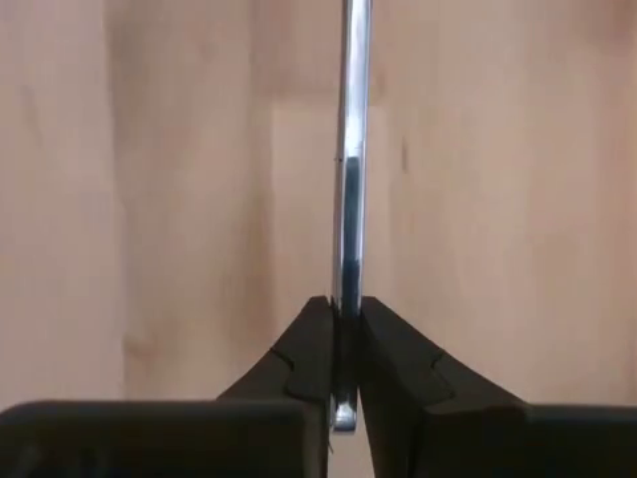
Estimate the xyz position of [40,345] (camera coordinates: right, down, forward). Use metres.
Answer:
(-0.090, 0.035, 0.136)

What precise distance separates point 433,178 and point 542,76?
0.054m

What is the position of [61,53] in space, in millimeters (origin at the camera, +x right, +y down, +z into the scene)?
(-83, -60, 136)

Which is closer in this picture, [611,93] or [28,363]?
[28,363]

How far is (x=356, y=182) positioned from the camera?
99mm

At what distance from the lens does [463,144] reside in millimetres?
151

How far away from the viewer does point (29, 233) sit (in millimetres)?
135

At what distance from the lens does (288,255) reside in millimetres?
144

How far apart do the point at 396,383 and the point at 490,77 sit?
0.123 m

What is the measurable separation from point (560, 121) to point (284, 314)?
0.119m

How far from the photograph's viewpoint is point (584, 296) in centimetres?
15.6

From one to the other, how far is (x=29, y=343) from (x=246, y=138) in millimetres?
96

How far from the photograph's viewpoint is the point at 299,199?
0.145 meters

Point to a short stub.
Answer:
(344, 414)

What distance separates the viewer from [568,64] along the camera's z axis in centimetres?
15.4

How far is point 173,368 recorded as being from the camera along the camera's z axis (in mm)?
140
